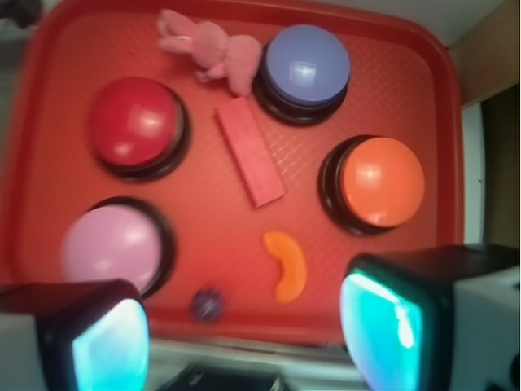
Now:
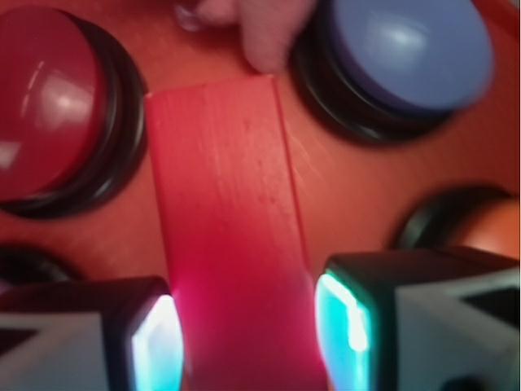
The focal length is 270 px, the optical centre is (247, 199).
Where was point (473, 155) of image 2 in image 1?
[363, 123]
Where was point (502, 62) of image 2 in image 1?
[379, 68]
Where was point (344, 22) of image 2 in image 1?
[274, 69]
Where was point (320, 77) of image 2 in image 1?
[269, 95]
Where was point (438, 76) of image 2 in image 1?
[322, 86]
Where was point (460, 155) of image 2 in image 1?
[355, 124]
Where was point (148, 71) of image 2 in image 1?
[184, 102]
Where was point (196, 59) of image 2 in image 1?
[207, 94]
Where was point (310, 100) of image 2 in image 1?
[267, 107]
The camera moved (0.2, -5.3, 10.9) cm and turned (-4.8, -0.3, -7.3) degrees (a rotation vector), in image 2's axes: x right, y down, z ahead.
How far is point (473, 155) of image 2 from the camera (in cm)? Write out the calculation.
Same point in image 1: (363, 123)
Lens distortion: too large to triangulate
Depth ≈ 12.8 cm
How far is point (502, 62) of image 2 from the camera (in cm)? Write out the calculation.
Same point in image 1: (379, 68)
Lens distortion: too large to triangulate
Depth ≈ 13.0 cm
